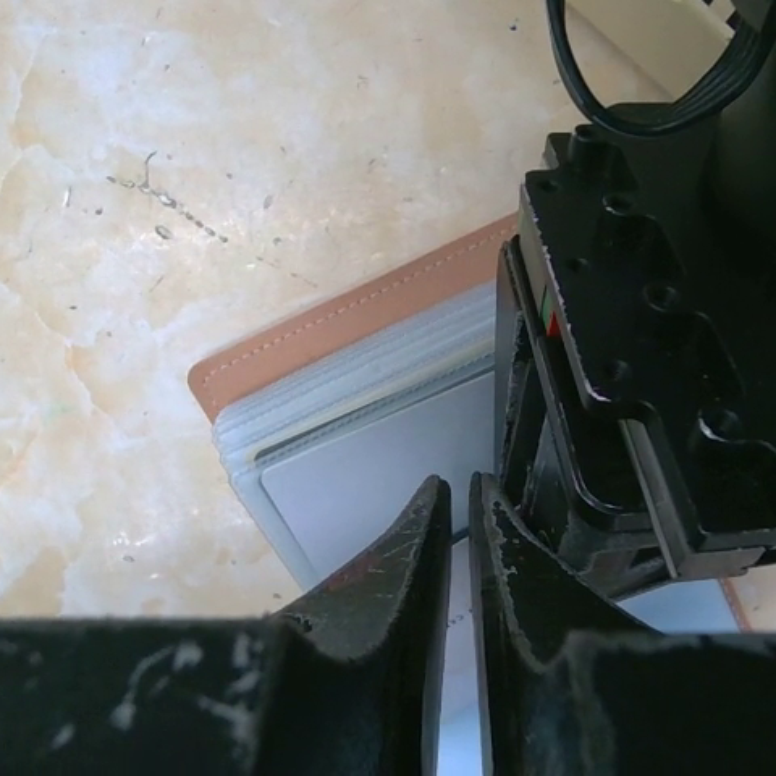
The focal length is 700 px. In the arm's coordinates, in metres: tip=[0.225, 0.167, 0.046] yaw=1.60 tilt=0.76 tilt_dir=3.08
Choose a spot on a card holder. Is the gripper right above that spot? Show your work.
Card holder: at (361, 469)
Going straight down, the gripper lands at: (451, 454)
Offset right in the image ≈ -0.022 m
Offset up in the image ≈ 0.002 m
Image right, in the arm's axes = (cos(yaw), sin(yaw)) = (cos(1.60), sin(1.60)) = (-0.029, 1.000)
Image up, in the arm's axes = (-sin(yaw), cos(yaw)) = (-1.000, -0.029)
Move = offset right * image right + offset up * image up = -0.022 * (-0.029, 1.000) + 0.002 * (-1.000, -0.029) = (-0.001, -0.022) m
New position = tip + move = (0.225, 0.167) + (-0.001, -0.022) = (0.224, 0.145) m
Length of the move = sqrt((-0.001)^2 + (-0.022)^2) = 0.022 m
Lined up (within 0.02 m)? 0.022 >= 0.02, so no
